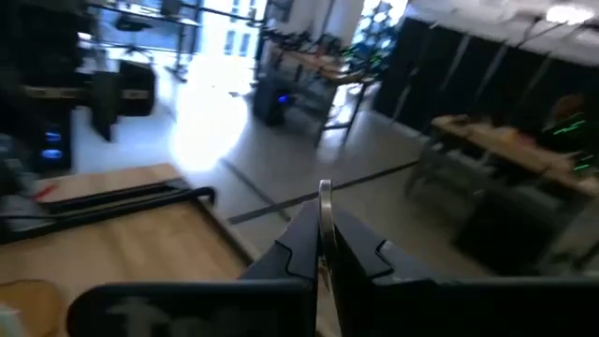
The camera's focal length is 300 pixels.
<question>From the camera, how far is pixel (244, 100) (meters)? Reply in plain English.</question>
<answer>It's about 4.28 m away.</answer>
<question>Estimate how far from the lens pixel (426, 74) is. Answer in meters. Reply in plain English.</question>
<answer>Around 4.11 m.</answer>
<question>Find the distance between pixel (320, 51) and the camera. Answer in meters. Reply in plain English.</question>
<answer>I'd say 3.96 m.</answer>
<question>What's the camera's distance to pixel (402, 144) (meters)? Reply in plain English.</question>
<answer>Its depth is about 4.49 m.</answer>
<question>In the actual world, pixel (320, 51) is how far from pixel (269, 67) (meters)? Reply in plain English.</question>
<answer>~0.70 m</answer>
